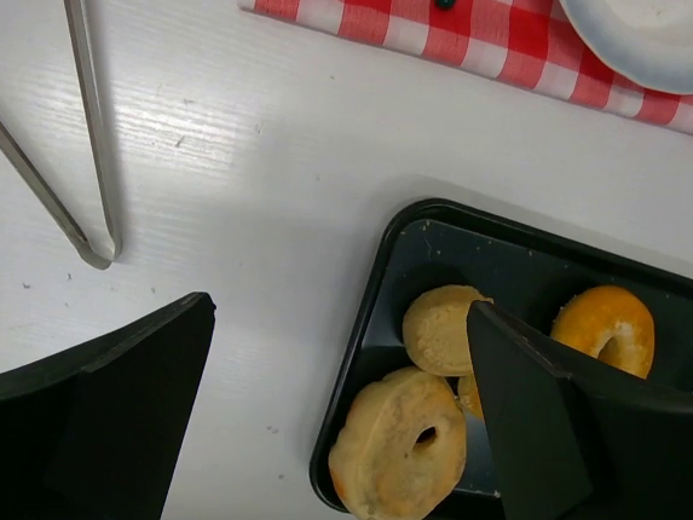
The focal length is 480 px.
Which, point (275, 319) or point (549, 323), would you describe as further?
point (549, 323)

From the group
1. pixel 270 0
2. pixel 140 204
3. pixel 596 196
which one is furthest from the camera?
pixel 596 196

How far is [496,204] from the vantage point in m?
0.35

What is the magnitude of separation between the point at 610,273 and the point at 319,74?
271 mm

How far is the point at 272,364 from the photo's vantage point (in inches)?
13.47

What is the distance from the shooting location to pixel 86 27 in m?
0.28

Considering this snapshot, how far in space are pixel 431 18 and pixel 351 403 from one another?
26.9cm

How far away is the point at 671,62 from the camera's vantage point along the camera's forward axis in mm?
304

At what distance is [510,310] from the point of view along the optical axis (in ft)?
1.20

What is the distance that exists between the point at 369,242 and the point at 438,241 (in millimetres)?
51

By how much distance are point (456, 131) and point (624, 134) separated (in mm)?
136

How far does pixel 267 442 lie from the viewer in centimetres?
35.5

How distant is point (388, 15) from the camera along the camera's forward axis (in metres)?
0.29

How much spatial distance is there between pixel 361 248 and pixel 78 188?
18.5cm

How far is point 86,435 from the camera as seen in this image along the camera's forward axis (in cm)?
8.5

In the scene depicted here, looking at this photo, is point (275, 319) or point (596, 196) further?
point (596, 196)

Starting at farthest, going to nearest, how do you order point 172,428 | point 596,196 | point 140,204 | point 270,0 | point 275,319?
point 596,196, point 275,319, point 140,204, point 270,0, point 172,428

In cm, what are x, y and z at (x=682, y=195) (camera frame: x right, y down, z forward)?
(27.0, -5.2, 37.1)

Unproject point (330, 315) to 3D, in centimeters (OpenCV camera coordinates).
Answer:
(-1.1, 3.9, 34.2)

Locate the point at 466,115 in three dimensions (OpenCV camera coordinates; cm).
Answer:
(8.4, -10.1, 32.7)

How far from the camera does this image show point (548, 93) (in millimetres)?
326

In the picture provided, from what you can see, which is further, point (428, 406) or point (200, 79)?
point (428, 406)

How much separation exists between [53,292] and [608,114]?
0.41 meters
